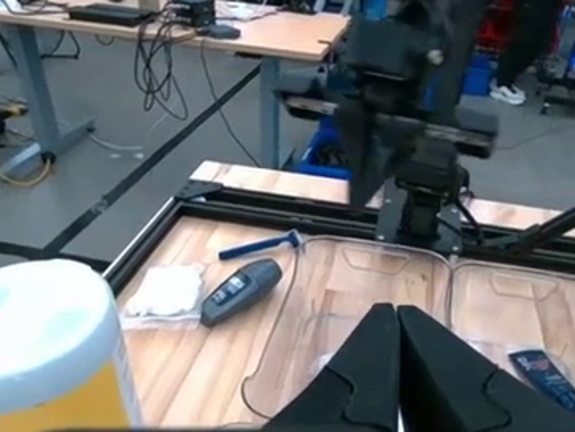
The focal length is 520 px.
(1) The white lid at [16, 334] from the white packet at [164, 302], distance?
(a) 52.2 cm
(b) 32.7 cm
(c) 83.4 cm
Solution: (b)
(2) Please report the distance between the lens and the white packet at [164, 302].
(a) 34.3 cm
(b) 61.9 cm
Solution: (b)
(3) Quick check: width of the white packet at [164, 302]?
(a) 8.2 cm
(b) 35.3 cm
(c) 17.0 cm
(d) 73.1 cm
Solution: (a)
